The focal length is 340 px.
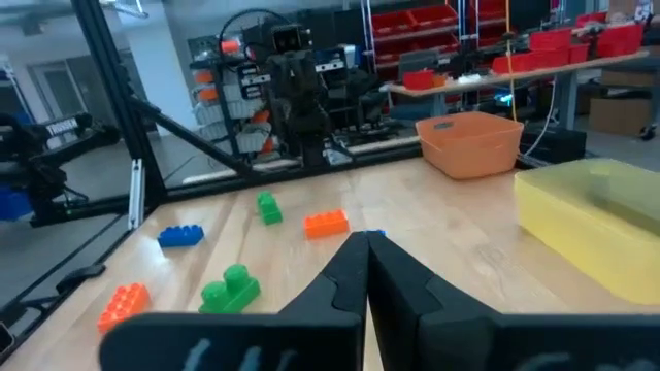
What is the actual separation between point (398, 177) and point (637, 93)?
344.2cm

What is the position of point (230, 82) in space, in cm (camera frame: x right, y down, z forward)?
(-88.9, -92.0, 291.5)

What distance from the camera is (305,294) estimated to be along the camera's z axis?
0.066 meters

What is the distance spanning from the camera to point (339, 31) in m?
4.106

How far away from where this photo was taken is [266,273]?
42.0 cm

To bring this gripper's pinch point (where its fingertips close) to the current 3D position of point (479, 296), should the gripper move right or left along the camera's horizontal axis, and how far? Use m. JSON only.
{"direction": "right", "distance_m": 0.135}

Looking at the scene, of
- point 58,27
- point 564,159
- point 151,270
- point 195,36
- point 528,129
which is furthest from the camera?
point 195,36

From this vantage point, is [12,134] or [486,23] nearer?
[12,134]

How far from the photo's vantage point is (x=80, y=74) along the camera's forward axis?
13.166 ft

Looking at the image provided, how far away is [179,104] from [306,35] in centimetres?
479.7

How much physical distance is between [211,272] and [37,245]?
3693mm

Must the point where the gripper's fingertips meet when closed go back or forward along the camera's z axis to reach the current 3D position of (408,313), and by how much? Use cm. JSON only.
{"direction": "back", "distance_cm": 4.8}

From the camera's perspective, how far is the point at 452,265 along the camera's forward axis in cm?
37.8

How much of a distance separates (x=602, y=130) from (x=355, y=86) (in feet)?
8.380

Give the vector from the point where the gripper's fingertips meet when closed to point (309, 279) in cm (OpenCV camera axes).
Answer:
(-3.7, 9.0, 28.5)

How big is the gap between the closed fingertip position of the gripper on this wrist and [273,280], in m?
0.319

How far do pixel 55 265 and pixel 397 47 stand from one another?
13.725 ft

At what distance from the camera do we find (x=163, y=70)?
4.617m

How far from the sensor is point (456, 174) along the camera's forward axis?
58.5 centimetres

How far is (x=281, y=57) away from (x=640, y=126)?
3.500 m

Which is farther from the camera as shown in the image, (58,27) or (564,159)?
(58,27)

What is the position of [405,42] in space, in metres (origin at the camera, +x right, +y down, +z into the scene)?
(0.936, -1.838, 4.207)

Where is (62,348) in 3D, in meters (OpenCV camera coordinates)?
(-0.285, 0.170, 0.349)

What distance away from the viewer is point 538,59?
2.445 metres

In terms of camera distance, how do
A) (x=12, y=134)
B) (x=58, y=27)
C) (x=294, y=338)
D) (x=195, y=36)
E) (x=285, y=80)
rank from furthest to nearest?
(x=195, y=36) → (x=58, y=27) → (x=12, y=134) → (x=285, y=80) → (x=294, y=338)

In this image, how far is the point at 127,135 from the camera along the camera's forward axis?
0.679 metres

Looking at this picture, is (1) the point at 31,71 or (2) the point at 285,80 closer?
(2) the point at 285,80
